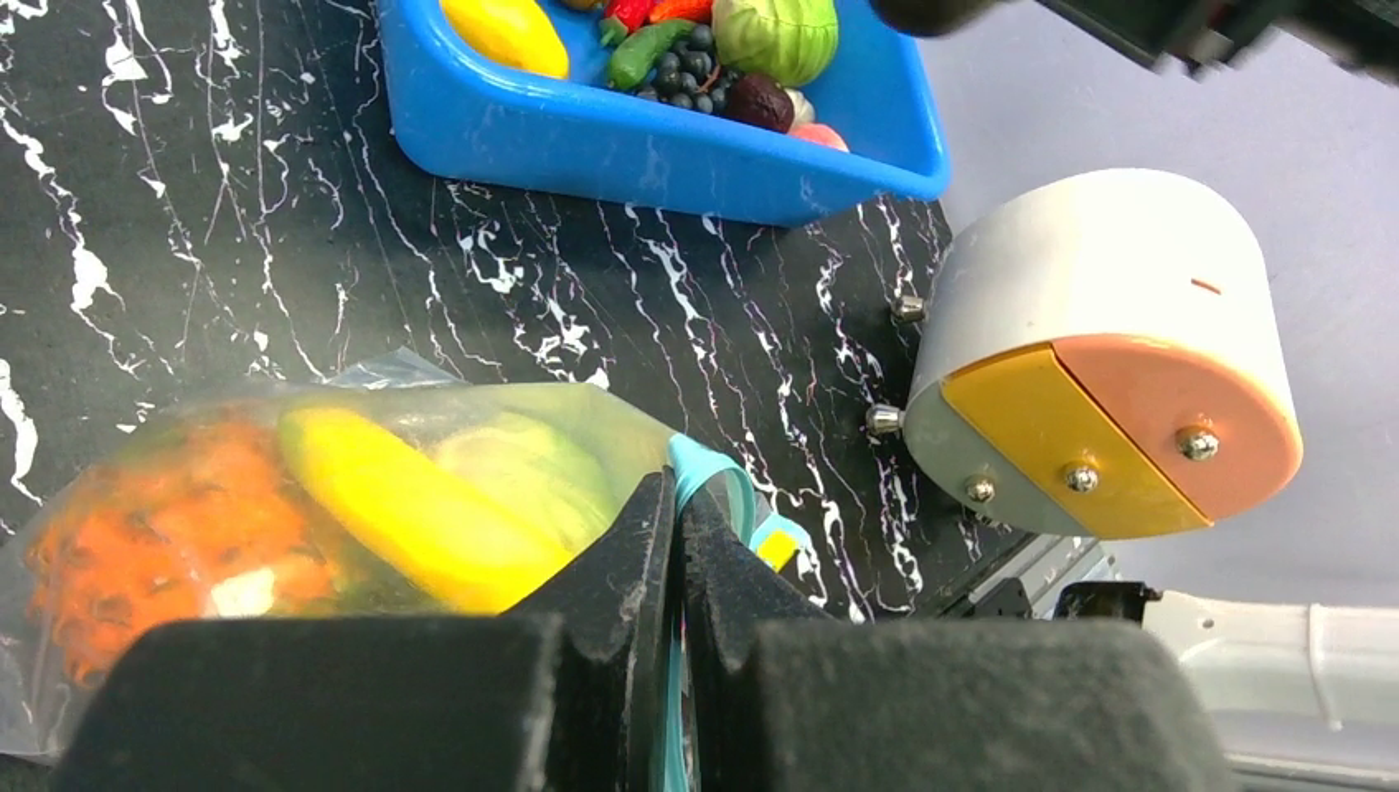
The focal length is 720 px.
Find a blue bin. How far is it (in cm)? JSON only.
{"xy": [672, 172], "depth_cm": 44.0}
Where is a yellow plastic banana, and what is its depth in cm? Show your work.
Location: (479, 560)
Endpoints: (380, 557), (439, 468)
Apparent size = √((439 - 380)² + (557 - 468)²) = 107 px
Real size ≈ 3.4 cm
Depth = focal length × real size / apparent size = 720 × 3.4 / 107 = 22.9 cm
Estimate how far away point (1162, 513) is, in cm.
50.7
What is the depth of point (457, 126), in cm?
35.6
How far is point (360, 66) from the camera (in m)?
0.401
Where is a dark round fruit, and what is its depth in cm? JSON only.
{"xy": [701, 37], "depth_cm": 52.8}
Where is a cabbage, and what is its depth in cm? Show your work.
Location: (774, 33)
Endpoints: (716, 43), (837, 43)
Apparent size = 837 - 716 = 121 px
Real size ≈ 9.1 cm
Depth = focal length × real size / apparent size = 720 × 9.1 / 121 = 54.1 cm
